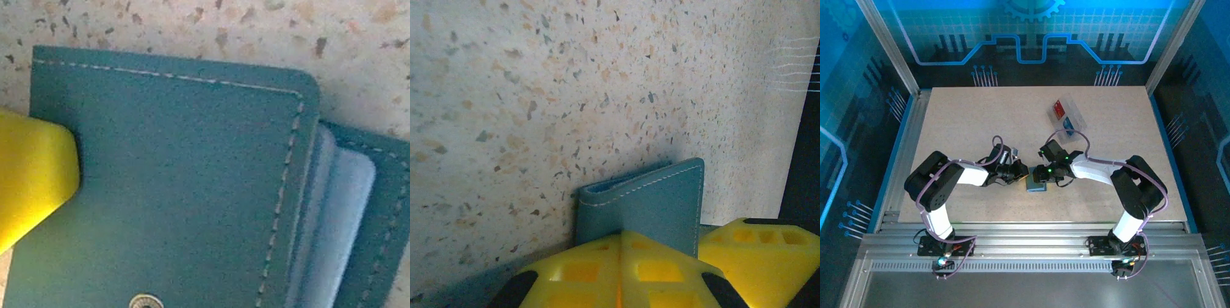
The holder located at (170, 204) lies at roughly 93 mm from the camera.
Point (28, 113) appears at a camera distance of 110 mm.
The range from the camera to point (298, 24) is 96 mm.
The camera sees point (16, 121) at a depth of 89 mm.
A straight line from point (16, 121) to point (298, 236) would be 56 mm long.
The depth of point (385, 205) is 88 mm.
The camera is separated from point (298, 236) by 86 mm.
Point (230, 241) has a depth from the camera of 87 mm.
